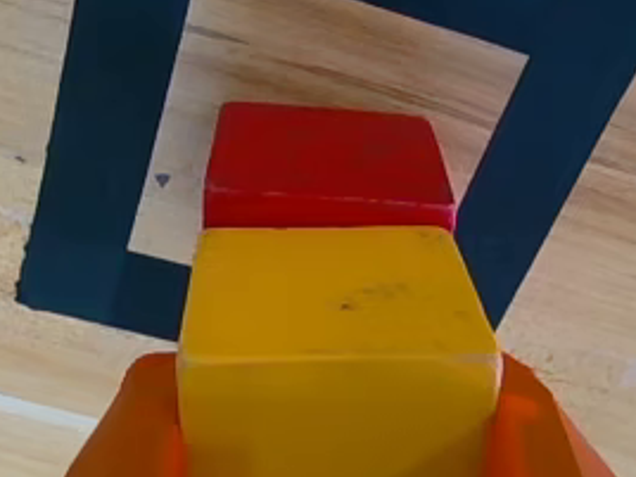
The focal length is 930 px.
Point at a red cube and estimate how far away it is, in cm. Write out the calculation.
Location: (326, 172)
Opposite edges: (210, 165), (445, 170)
Apparent size = sqrt((445 - 210)^2 + (170 - 165)^2) = 235 px
Physical size ≈ 3.9 cm
Distance = focal length * physical size / apparent size = 930 * 3.9 / 235 = 15.4 cm
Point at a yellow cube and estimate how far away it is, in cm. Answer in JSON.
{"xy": [335, 361], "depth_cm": 11.6}
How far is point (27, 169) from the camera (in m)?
0.19
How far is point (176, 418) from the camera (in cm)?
12.4
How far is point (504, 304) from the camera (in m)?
0.20
